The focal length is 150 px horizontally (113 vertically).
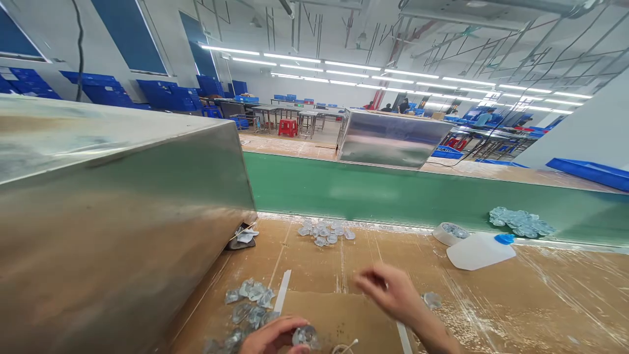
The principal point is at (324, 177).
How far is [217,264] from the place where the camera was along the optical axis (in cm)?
37.4

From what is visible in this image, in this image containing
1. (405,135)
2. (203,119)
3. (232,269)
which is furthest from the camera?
(405,135)

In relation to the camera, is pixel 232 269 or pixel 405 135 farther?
pixel 405 135

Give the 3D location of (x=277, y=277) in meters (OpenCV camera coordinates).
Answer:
(-0.110, 0.314, 0.364)

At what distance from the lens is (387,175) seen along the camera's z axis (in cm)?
104.8

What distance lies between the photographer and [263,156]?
44.93 inches

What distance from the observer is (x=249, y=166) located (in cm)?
128.6

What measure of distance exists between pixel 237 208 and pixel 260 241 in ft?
0.533

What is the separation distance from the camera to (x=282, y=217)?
538 millimetres

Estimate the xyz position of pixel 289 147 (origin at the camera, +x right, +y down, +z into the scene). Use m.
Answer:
(-0.264, -0.319, 1.204)

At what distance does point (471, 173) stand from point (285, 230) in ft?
4.697

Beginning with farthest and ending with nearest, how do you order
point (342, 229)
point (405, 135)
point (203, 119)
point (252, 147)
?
point (252, 147) → point (405, 135) → point (342, 229) → point (203, 119)

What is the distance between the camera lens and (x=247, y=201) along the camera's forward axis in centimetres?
42.1

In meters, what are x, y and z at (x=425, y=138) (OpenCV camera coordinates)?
(0.665, -0.341, 0.995)

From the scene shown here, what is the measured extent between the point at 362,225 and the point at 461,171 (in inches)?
45.06

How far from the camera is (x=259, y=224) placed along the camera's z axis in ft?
1.621

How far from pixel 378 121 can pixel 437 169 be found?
70.4 centimetres

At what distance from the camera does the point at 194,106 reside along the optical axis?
5300 mm

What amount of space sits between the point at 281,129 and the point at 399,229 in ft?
13.679

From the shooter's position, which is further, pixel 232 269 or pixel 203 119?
pixel 232 269

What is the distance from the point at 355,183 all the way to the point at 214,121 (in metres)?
1.044

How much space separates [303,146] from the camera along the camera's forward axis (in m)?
1.247
